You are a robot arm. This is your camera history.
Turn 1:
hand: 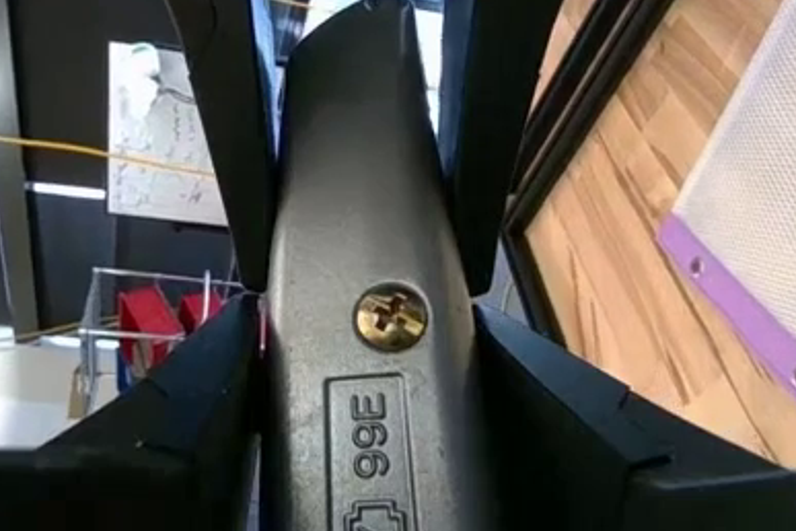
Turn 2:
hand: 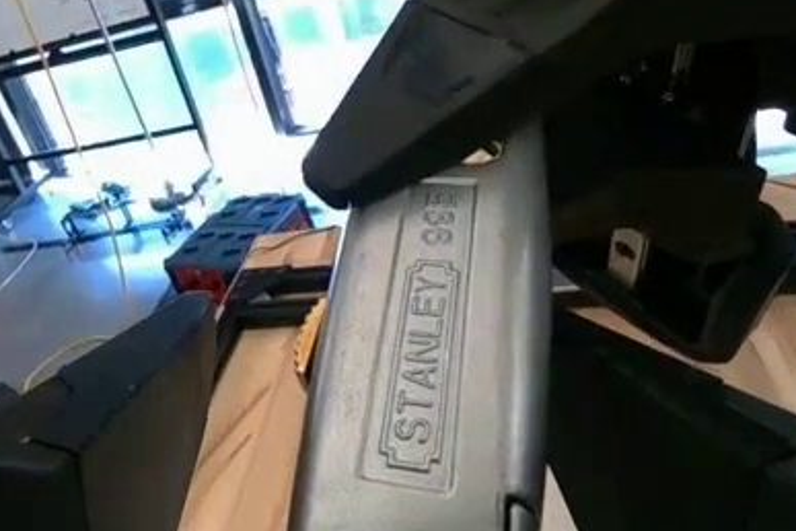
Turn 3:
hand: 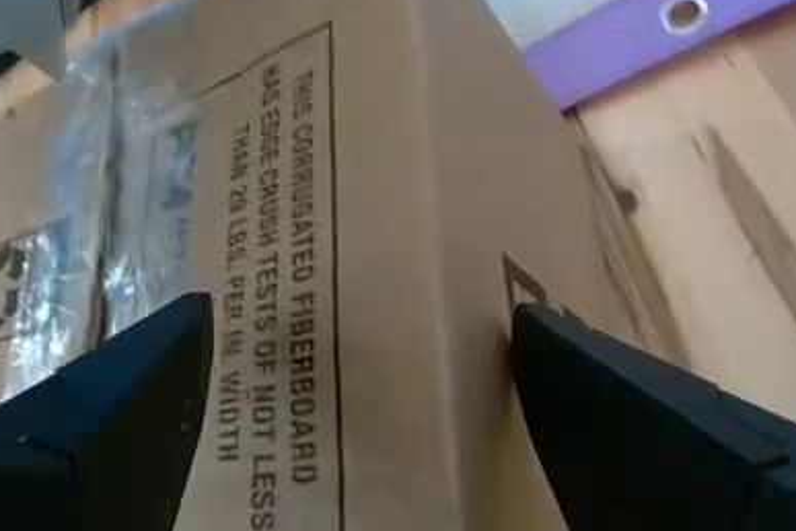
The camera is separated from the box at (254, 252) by 12 centimetres.
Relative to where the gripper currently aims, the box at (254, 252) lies 2 centimetres to the left and 1 centimetre up.
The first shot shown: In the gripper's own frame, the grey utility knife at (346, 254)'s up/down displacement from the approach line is 2 centimetres up.
